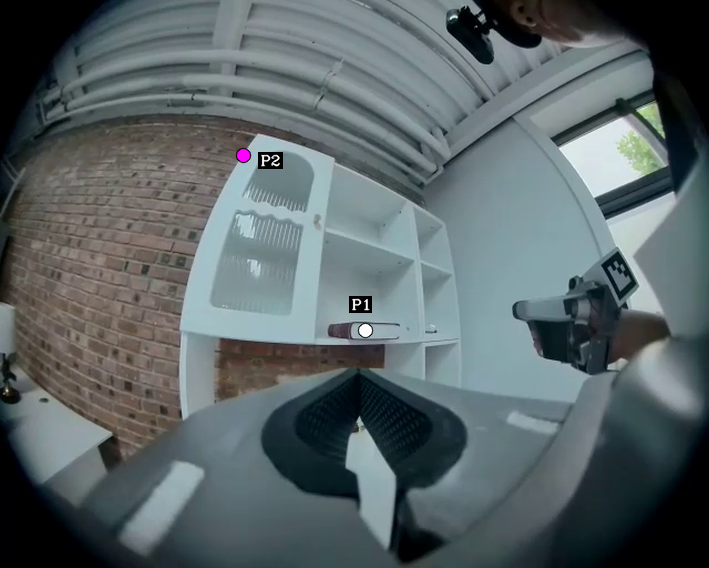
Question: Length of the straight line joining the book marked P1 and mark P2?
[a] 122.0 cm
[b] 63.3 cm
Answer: [b] 63.3 cm

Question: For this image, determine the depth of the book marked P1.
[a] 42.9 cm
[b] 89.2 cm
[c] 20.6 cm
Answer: [a] 42.9 cm

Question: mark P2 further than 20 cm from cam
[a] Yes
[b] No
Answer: [a] Yes

